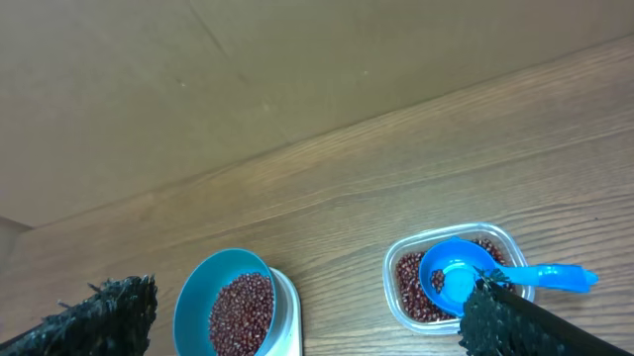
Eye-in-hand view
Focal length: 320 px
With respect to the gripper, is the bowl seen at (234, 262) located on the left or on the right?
Pretty sure it's left.
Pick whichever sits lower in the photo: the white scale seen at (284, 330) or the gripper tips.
The white scale seen at (284, 330) is lower in the photo.
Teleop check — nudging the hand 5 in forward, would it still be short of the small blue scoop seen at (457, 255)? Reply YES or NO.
YES
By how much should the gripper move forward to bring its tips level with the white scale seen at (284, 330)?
Roughly 10.2 in ahead of the tips.
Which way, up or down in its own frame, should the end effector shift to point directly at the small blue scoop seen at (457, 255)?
Move down.
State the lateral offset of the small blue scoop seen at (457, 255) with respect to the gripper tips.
From here, 7.2 in to the right.
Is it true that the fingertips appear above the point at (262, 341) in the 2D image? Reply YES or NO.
YES.
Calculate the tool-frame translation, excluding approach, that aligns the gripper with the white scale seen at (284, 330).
You'd move 1.8 in to the left and 12.9 in down.
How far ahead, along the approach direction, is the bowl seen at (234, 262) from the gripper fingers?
I'd say 13.0 in.
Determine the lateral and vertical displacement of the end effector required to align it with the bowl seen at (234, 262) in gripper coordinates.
In the end effector's frame, pointing the fingers straight at the bowl seen at (234, 262) calls for a shift of 5.0 in to the left and 10.3 in down.
